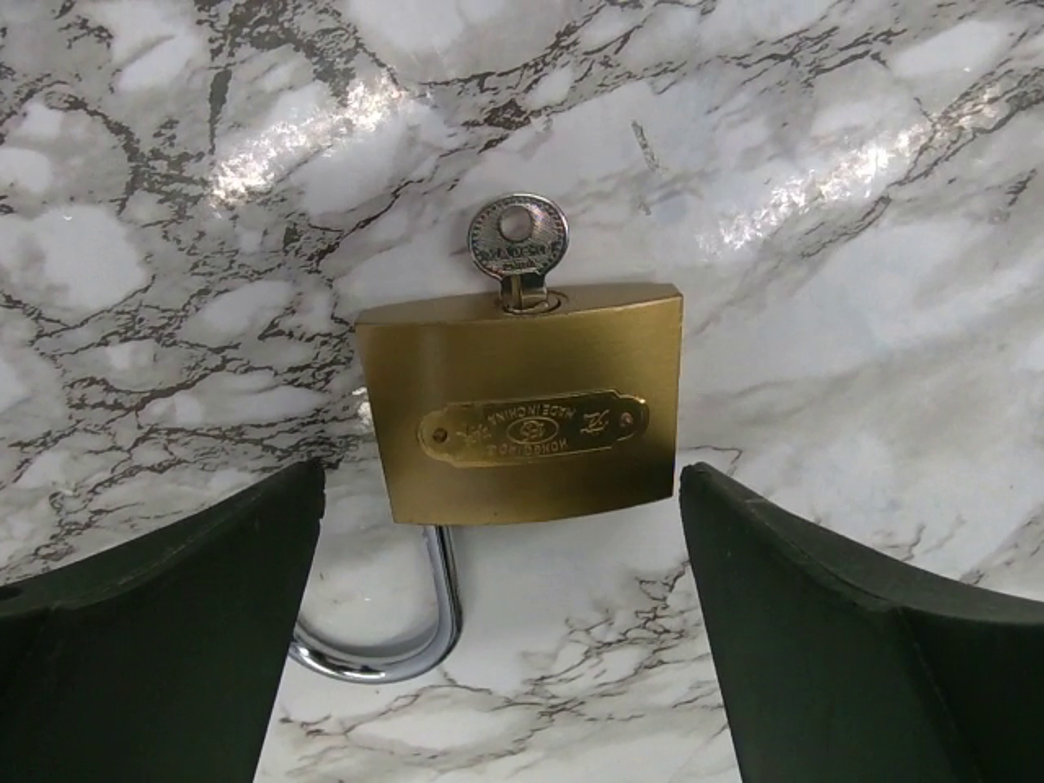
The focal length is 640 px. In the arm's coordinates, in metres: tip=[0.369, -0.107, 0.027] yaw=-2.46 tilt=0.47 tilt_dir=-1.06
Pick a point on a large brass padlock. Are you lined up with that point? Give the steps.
Large brass padlock: pixel (519, 410)
Spot straight below the gripper: (499, 479)
Error right in the image: about 0.003 m
Error up in the image: about 0.022 m
Image right, in the arm's axes = (cos(yaw), sin(yaw)) = (cos(-2.46), sin(-2.46)) = (-0.777, -0.630)
Image up, in the arm's axes = (-sin(yaw), cos(yaw)) = (0.630, -0.777)
Move = error right * image right + error up * image up = 0.003 * (-0.777, -0.630) + 0.022 * (0.630, -0.777) = (0.012, -0.019) m
Target = tip + move = (0.369, -0.107) + (0.012, -0.019) = (0.381, -0.126) m
Length of the move = sqrt(0.012^2 + (-0.019)^2) = 0.022 m
Lined up (within 0.02 m)? 0.022 >= 0.02, so no
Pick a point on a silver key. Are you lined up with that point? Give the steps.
Silver key: pixel (517, 245)
Spot straight below the gripper: (499, 479)
Error right in the image: about 0.004 m
Error up in the image: about 0.054 m
Image right, in the arm's axes = (cos(yaw), sin(yaw)) = (cos(-2.46), sin(-2.46)) = (-0.777, -0.630)
Image up, in the arm's axes = (-sin(yaw), cos(yaw)) = (0.630, -0.777)
Move = error right * image right + error up * image up = 0.004 * (-0.777, -0.630) + 0.054 * (0.630, -0.777) = (0.031, -0.044) m
Target = tip + move = (0.369, -0.107) + (0.031, -0.044) = (0.400, -0.151) m
Length of the move = sqrt(0.031^2 + (-0.044)^2) = 0.054 m
Lined up (within 0.02 m)? 0.054 >= 0.02, so no
